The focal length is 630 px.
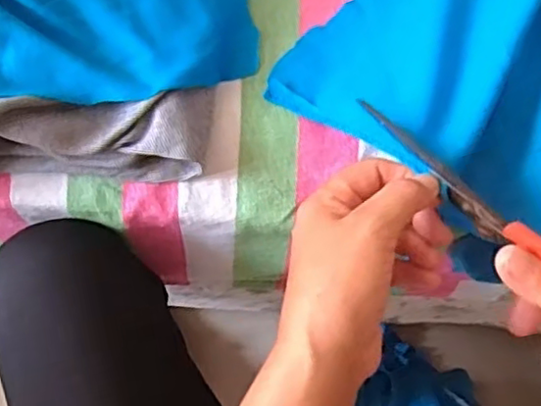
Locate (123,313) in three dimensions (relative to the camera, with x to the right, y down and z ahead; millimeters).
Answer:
(-105, 78, 449)

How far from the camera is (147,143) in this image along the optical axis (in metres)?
0.368

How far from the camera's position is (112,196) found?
1.306 ft

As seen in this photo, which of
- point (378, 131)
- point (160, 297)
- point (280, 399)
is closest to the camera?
point (280, 399)

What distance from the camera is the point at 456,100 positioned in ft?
1.238

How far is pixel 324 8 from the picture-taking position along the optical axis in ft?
1.398

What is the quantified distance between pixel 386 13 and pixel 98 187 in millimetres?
221

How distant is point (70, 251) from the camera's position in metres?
0.431

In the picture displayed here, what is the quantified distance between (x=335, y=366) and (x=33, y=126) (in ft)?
0.698

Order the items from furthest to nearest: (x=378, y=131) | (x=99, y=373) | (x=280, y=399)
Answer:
(x=99, y=373) → (x=378, y=131) → (x=280, y=399)

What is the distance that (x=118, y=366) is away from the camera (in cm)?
43.6

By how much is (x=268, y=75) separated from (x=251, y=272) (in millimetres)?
149

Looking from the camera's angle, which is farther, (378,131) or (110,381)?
(110,381)

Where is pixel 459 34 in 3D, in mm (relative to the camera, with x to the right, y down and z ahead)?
(116, -104, 395)

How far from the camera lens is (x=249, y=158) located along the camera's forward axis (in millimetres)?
394

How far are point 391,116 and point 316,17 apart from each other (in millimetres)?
98

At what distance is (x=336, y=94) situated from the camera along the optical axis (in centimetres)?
39.0

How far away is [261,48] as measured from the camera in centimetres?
41.1

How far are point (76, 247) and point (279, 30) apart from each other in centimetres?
20.6

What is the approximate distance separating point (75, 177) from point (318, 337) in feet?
0.625

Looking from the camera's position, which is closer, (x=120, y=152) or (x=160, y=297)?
(x=120, y=152)

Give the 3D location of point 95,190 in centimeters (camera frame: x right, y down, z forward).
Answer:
(-11.3, -0.8, 39.5)
